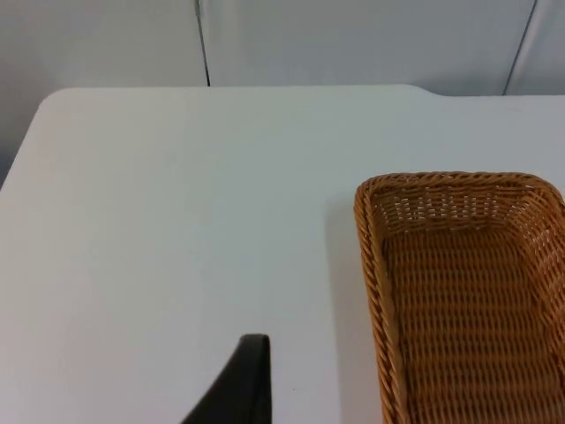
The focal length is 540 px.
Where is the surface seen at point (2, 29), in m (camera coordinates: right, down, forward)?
(-0.353, -0.240, 0.678)

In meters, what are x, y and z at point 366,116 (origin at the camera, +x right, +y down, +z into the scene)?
(0.099, -0.130, 0.667)

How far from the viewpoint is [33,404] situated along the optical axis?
0.44 metres

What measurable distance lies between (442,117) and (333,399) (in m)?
0.39

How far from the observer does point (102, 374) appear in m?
0.45

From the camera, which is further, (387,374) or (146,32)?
(146,32)

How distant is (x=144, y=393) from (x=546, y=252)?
370 millimetres

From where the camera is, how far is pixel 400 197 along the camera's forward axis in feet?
1.68

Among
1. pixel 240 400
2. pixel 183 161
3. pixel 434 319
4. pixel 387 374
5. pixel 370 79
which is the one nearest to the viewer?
pixel 240 400

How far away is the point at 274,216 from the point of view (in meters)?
0.56

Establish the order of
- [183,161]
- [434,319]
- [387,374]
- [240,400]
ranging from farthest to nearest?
[183,161], [434,319], [387,374], [240,400]

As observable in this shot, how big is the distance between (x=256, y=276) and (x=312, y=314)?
6.6cm

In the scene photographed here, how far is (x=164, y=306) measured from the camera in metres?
0.49

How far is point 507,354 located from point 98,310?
13.94 inches

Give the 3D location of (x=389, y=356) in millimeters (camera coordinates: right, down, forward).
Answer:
(75, 97, 394)

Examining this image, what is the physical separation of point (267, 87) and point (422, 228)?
29.8 cm

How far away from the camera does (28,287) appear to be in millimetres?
508

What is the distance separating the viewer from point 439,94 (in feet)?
2.51

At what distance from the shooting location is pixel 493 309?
1.559 ft

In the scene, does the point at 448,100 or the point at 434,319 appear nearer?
the point at 434,319

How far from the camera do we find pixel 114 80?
2.437 feet

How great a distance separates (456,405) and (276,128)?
0.37 m
